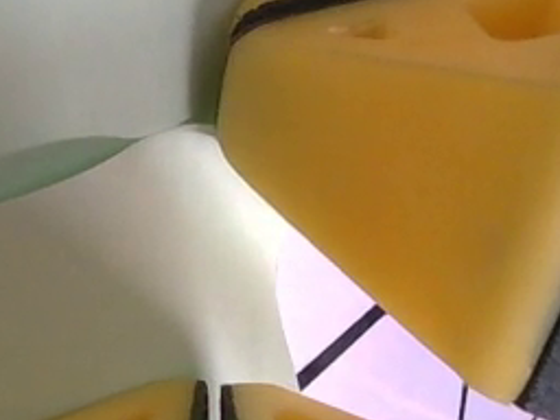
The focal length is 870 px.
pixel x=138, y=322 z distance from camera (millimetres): 94
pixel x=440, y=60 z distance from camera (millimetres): 75
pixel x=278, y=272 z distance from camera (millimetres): 121
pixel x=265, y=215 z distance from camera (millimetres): 112
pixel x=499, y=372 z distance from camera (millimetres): 84
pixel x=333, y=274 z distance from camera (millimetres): 136
